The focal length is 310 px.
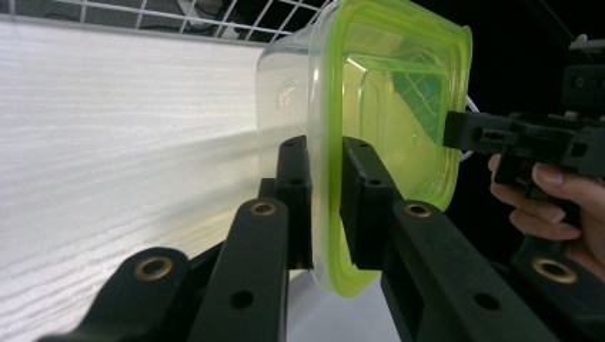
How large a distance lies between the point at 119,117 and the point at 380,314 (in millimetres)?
417

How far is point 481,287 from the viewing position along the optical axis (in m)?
0.05

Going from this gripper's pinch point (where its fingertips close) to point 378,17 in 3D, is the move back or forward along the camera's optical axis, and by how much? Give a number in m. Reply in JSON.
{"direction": "forward", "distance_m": 0.054}

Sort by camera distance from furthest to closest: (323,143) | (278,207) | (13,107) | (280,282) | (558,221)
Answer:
(13,107), (558,221), (323,143), (278,207), (280,282)

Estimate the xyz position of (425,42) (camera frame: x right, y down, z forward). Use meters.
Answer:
(0.075, -0.078, 0.187)

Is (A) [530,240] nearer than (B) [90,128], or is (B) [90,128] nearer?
(A) [530,240]

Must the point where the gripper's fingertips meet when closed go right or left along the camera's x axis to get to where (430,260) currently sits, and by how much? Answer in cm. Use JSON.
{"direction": "right", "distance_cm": 1.9}

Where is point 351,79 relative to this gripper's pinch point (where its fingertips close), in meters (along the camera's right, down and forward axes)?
(0.024, -0.049, 0.072)

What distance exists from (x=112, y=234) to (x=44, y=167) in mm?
83

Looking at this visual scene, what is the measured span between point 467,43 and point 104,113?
332 mm

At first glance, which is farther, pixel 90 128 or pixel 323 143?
pixel 90 128

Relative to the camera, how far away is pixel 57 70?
296mm

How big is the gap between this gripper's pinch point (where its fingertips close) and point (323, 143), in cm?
0.7

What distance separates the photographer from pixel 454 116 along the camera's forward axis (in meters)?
0.20

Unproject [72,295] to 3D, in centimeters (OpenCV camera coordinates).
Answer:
(-18.1, 9.8, 24.1)

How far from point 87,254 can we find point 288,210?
257mm

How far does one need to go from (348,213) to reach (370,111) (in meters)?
0.11

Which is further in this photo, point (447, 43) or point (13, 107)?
point (13, 107)

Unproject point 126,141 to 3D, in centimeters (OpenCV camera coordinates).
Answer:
(-18.6, -3.1, 32.4)

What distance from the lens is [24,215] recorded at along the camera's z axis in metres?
0.25

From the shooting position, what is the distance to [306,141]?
0.372 ft

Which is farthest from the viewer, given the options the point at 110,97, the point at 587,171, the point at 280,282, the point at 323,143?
the point at 110,97

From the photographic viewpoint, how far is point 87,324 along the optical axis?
46mm

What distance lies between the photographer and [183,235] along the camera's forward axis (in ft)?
1.04

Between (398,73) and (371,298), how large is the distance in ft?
1.17

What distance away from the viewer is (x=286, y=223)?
0.232 feet

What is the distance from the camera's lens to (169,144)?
35.4 centimetres
